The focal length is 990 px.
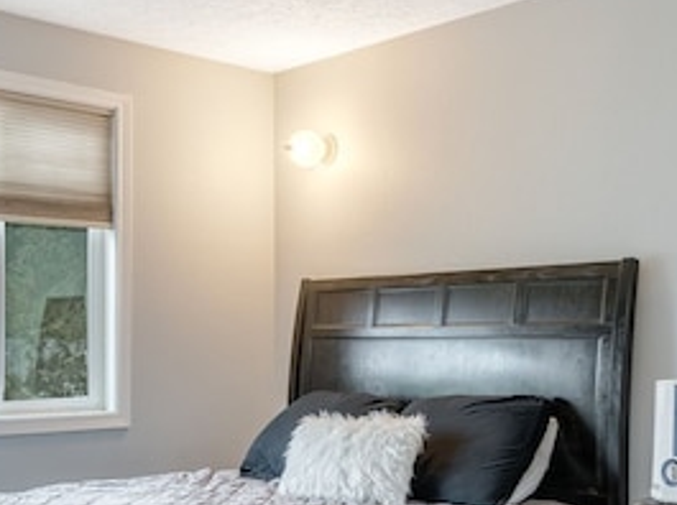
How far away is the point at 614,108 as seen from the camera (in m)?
3.39

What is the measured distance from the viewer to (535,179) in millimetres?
3608

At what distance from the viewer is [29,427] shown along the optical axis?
3.87 m

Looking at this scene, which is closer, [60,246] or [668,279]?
[668,279]

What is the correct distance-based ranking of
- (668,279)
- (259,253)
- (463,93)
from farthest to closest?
(259,253) > (463,93) > (668,279)

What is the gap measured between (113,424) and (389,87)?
5.91ft

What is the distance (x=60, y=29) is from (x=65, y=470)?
68.7 inches

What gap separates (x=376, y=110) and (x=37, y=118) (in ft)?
4.44

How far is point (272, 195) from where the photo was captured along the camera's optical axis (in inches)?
185

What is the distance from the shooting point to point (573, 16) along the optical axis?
354 centimetres

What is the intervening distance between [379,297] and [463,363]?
0.55 metres

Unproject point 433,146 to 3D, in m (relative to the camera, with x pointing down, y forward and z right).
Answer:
(-0.41, 3.99, 0.38)

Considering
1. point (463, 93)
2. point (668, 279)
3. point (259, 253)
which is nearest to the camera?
point (668, 279)

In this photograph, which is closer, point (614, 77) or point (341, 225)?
point (614, 77)

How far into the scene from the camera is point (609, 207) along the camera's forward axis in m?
3.37

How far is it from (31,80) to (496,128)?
180 centimetres

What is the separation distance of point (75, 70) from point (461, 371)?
1.95 m

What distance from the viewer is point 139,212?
426 centimetres

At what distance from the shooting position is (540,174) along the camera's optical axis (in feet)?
11.8

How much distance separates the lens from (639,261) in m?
3.25

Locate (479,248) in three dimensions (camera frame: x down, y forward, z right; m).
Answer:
(-0.01, 3.78, 0.54)

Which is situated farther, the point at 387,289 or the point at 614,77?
the point at 387,289

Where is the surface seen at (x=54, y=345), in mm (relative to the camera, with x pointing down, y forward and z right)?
(391, 4116, -1153)
